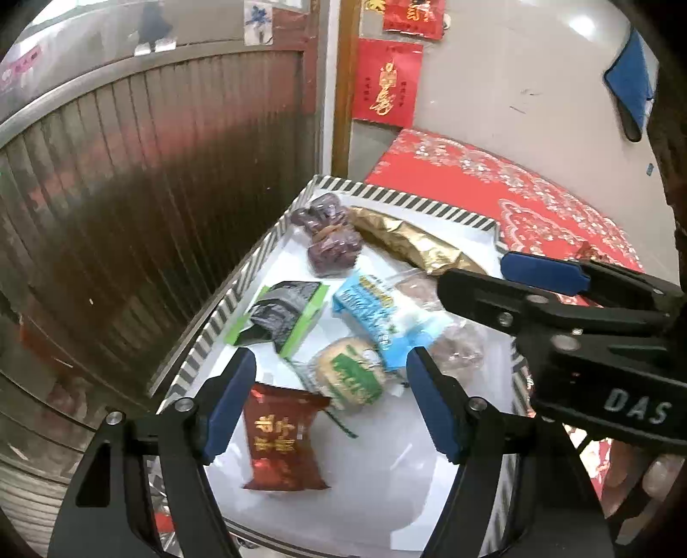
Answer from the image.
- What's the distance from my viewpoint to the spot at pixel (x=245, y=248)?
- 52.5 centimeters
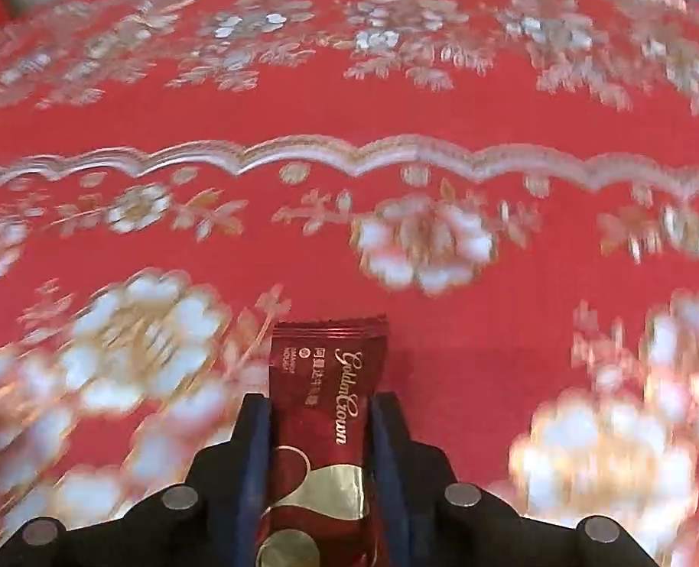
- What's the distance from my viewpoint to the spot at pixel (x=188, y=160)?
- 19.4 centimeters
